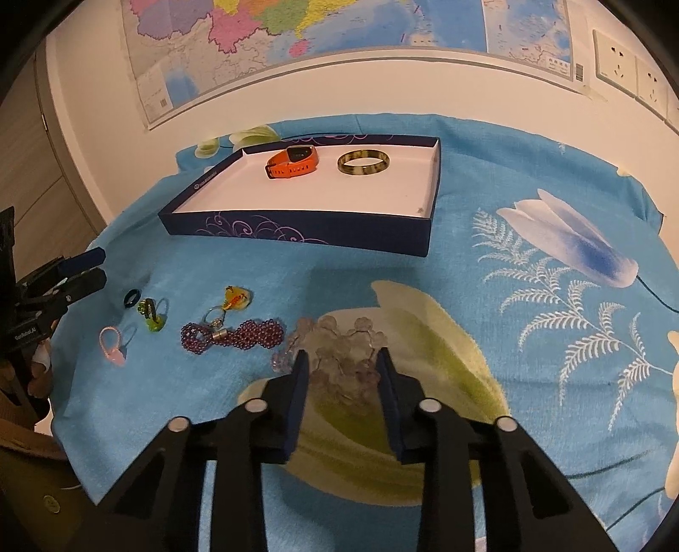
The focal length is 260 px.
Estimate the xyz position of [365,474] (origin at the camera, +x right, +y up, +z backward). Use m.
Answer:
(0.010, -0.078, -0.093)

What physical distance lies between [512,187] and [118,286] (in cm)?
45.3

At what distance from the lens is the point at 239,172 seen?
1.126 feet

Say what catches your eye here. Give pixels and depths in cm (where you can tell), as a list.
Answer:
- navy box (297, 236): 19.8 cm
- orange watch (293, 161)
- bangle (364, 162)
- clear crystal bracelet (335, 344)
- blue floral cloth (488, 297): 14.2 cm

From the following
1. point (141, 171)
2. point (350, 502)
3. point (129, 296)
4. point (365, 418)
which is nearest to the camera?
point (350, 502)

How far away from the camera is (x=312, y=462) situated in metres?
0.100

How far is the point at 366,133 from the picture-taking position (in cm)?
33.1

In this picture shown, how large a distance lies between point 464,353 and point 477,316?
27mm

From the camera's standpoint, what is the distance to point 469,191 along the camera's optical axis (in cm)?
22.1

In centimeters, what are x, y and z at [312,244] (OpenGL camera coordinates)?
(-2.2, 3.8, -19.9)

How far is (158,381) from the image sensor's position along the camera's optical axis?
0.137 m

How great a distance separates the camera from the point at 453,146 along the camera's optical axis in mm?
297

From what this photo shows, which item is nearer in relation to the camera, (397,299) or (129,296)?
(397,299)

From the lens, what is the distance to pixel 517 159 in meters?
0.265

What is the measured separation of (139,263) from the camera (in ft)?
0.782

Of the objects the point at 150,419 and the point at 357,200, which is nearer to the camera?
the point at 150,419

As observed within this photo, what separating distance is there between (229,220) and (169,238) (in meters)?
0.119

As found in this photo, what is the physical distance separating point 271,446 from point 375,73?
1.397ft
